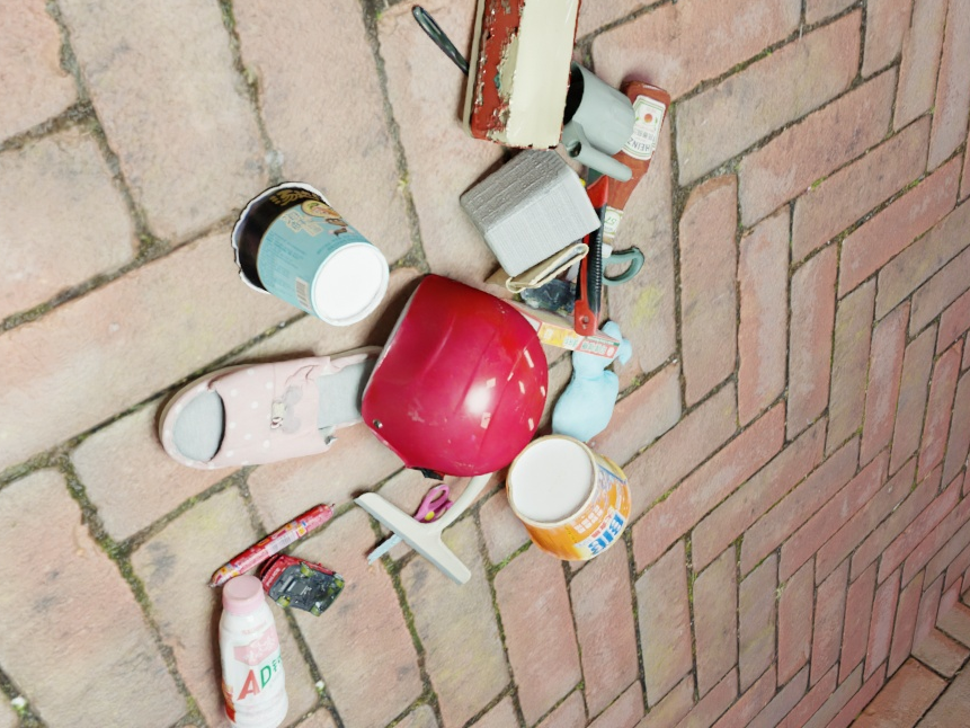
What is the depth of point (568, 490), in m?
1.260
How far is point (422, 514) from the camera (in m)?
1.242
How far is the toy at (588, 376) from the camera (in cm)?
137.0
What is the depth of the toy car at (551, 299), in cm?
124.4
